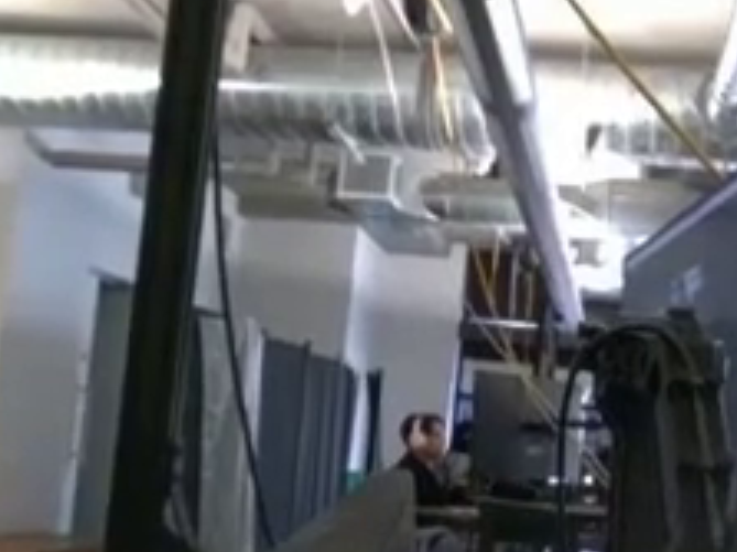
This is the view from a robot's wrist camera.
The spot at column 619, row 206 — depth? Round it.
That's 18 ft.
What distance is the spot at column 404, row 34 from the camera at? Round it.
Its depth is about 15 ft.
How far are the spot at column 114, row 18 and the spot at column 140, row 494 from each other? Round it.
Somewhere around 14 ft.
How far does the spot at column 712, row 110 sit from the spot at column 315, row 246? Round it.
My estimate is 8 ft.
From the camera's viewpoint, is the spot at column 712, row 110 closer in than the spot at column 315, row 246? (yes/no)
yes
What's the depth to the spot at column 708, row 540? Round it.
2 ft or so.
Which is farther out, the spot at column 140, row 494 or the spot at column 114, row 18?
I'd go with the spot at column 114, row 18.
